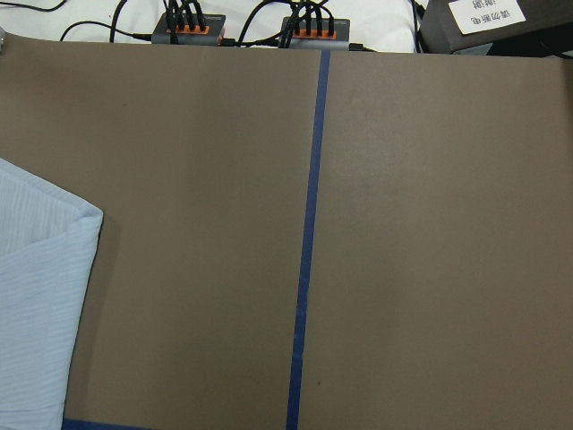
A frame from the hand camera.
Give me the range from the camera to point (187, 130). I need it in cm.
~44.4 centimetres
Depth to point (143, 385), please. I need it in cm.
~37.6 centimetres
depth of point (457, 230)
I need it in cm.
~39.7 centimetres
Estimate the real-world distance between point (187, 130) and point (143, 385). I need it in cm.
~25.6 centimetres
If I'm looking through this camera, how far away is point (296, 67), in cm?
~45.6 centimetres
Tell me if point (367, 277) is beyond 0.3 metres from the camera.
Yep
